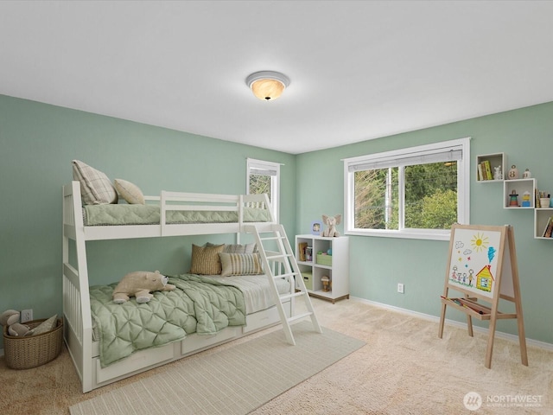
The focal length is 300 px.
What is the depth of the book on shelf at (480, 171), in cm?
316.4
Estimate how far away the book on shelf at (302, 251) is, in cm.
491.4
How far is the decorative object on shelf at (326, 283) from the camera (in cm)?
457.4
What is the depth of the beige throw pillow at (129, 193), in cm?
281.6
